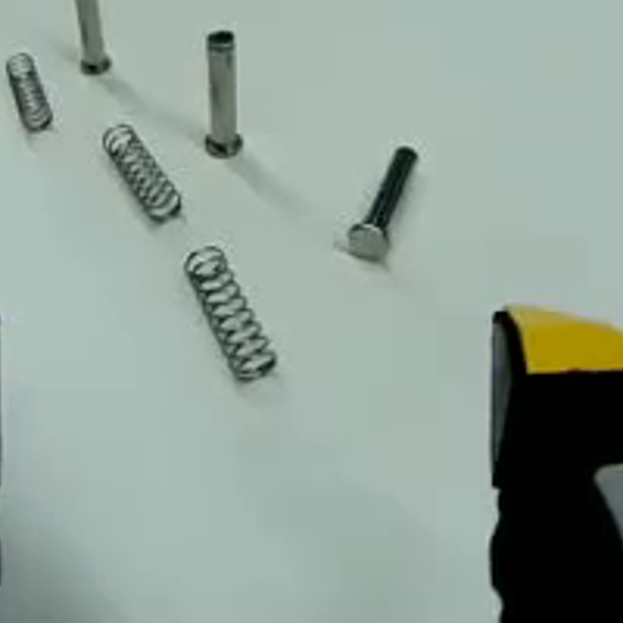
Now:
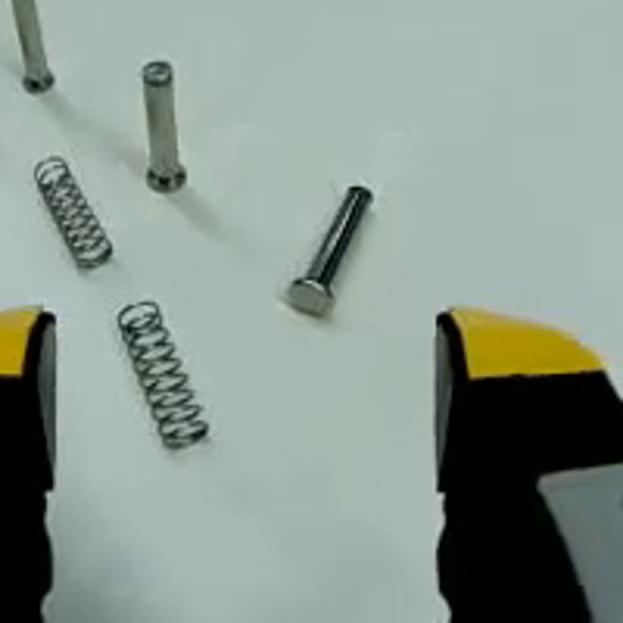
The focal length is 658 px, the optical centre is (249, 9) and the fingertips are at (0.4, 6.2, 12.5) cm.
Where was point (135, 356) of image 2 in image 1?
[202, 298]
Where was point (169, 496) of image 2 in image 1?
[231, 436]
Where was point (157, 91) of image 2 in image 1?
[220, 61]
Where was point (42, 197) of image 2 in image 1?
[109, 162]
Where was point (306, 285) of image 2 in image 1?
[365, 229]
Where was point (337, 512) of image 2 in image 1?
[390, 467]
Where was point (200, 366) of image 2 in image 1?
[263, 308]
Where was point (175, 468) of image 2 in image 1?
[241, 404]
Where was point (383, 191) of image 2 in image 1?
[427, 154]
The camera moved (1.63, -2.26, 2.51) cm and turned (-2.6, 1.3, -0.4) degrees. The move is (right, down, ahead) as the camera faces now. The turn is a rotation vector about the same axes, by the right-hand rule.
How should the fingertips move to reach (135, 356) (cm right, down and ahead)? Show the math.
Match in image 1: (202, 298)
Lens distortion: too large to triangulate
Depth by eye ~ 19.6 cm
Right of the camera ~ -3.8 cm
Down from the camera ~ 11.6 cm
Offset = (right, down, depth) - fingertips = (-3.8, 11.6, 19.6) - (0.4, 6.2, 12.5) = (-4.2, 5.4, 7.1) cm
If I closed now, would that point be between the fingertips? no
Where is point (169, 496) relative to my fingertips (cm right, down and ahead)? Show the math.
Match in image 1: (231, 436)
Lens distortion: too large to triangulate
Depth by eye ~ 15.4 cm
Right of the camera ~ -2.3 cm
Down from the camera ~ 14.4 cm
Offset = (right, down, depth) - fingertips = (-2.3, 14.4, 15.4) - (0.4, 6.2, 12.5) = (-2.7, 8.2, 2.9) cm
If I closed now, would that point be between the fingertips? no
